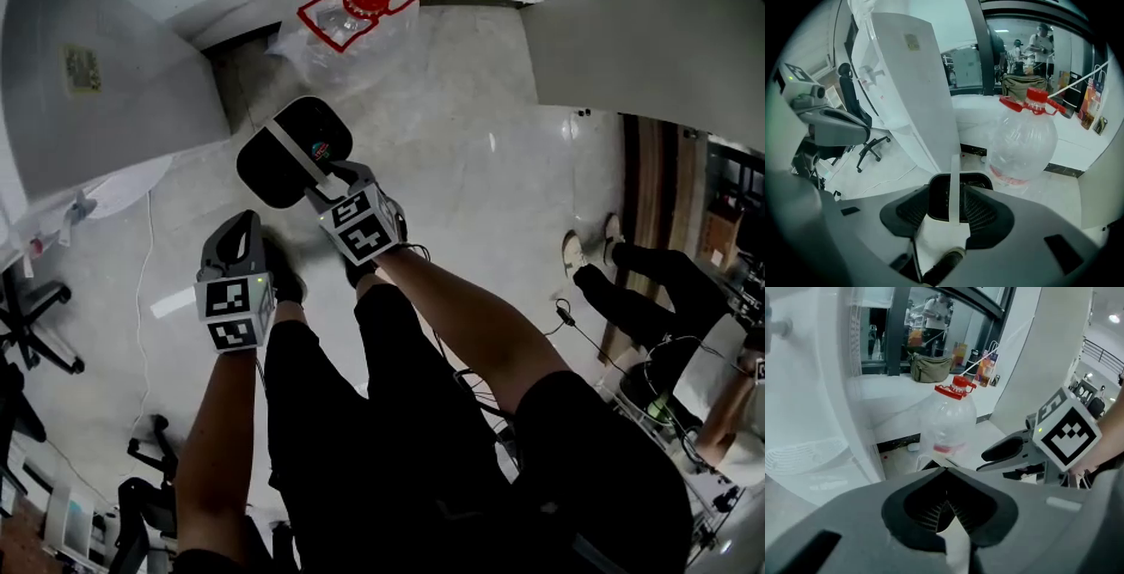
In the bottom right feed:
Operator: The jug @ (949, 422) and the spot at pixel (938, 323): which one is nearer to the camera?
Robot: the jug @ (949, 422)
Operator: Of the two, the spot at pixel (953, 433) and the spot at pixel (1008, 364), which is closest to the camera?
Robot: the spot at pixel (953, 433)
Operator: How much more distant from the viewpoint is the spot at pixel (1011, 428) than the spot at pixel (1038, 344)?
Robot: around 46.0 cm
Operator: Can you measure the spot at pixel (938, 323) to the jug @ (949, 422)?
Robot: around 90.0 cm
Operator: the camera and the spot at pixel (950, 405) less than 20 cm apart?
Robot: no
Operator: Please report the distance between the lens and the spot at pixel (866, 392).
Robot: around 42.7 cm
